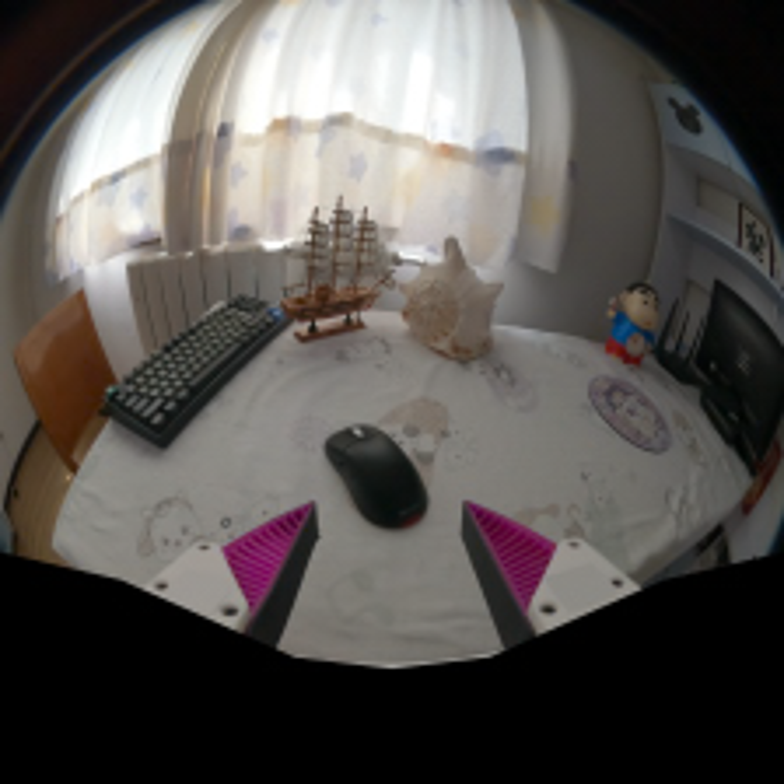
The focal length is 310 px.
Which one is more distant from the lens: the model ship or the dark mouse? model ship
Estimate the real-world distance between the dark mouse at (386, 484) and the model ship at (348, 267). Use cm. A rough figure will do. Just the number. 35
Quick check: width of the dark mouse (cm)? A rough figure will do. Just the number. 6
If I'm looking through this camera, how far away is the black keyboard (cm)? A rough figure will do. Just the number. 30
